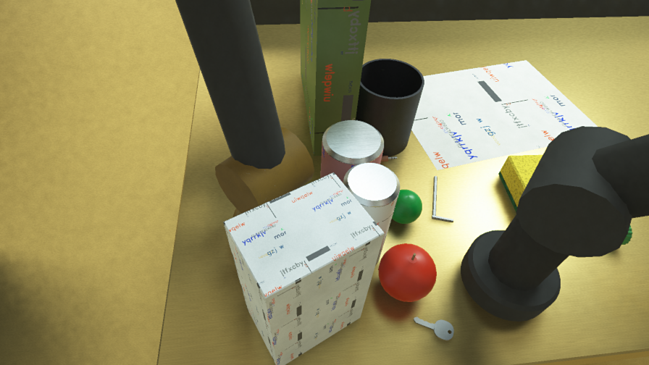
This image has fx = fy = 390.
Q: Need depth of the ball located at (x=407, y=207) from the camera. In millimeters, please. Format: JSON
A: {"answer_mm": 466}
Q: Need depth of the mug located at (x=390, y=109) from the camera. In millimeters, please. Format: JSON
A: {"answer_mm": 502}
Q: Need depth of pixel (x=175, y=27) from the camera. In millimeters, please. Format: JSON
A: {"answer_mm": 2519}
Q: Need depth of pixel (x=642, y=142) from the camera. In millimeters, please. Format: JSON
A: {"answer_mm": 272}
